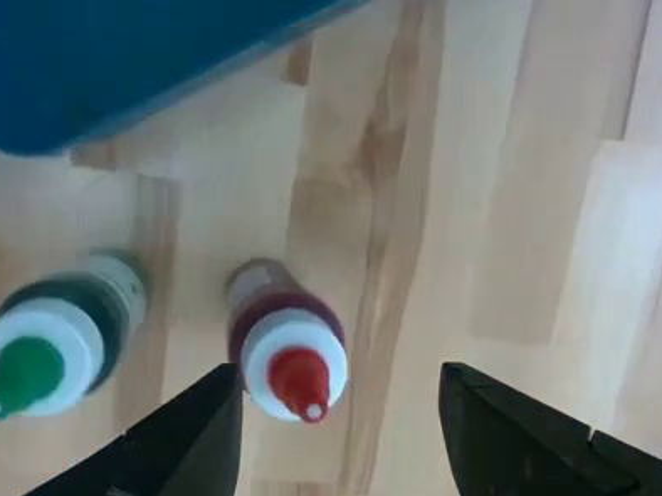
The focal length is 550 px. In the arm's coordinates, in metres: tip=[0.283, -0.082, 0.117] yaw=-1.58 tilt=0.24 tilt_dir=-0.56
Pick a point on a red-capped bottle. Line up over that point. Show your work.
Red-capped bottle: at (288, 333)
Where the gripper would land: (328, 357)
Gap right in the picture ≈ -0.010 m
Gap up in the picture ≈ 0.006 m
Picture right, in the arm's axes = (cos(yaw), sin(yaw)) = (cos(-1.58), sin(-1.58)) = (-0.009, -1.000)
Picture up, in the arm's axes = (-sin(yaw), cos(yaw)) = (1.000, -0.009)
Move = gap right * picture right + gap up * picture up = -0.010 * (-0.009, -1.000) + 0.006 * (1.000, -0.009) = (0.006, 0.010) m
New position = tip + move = (0.283, -0.082) + (0.006, 0.010) = (0.289, -0.072) m
Length of the move = sqrt(0.006^2 + 0.010^2) = 0.012 m
Lined up before the move (within 0.02 m)? 0.012 < 0.02, so yes
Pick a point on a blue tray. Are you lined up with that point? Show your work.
Blue tray: at (52, 69)
Where the gripper would land: (328, 357)
Gap right in the picture ≈ -0.088 m
Gap up in the picture ≈ 0.089 m
Picture right, in the arm's axes = (cos(yaw), sin(yaw)) = (cos(-1.58), sin(-1.58)) = (-0.009, -1.000)
Picture up, in the arm's axes = (-sin(yaw), cos(yaw)) = (1.000, -0.009)
Move = gap right * picture right + gap up * picture up = -0.088 * (-0.009, -1.000) + 0.089 * (1.000, -0.009) = (0.090, 0.087) m
New position = tip + move = (0.283, -0.082) + (0.090, 0.087) = (0.373, 0.005) m
Length of the move = sqrt(0.090^2 + 0.087^2) = 0.125 m
Lined up (within 0.02 m)? 0.125 >= 0.02, so no
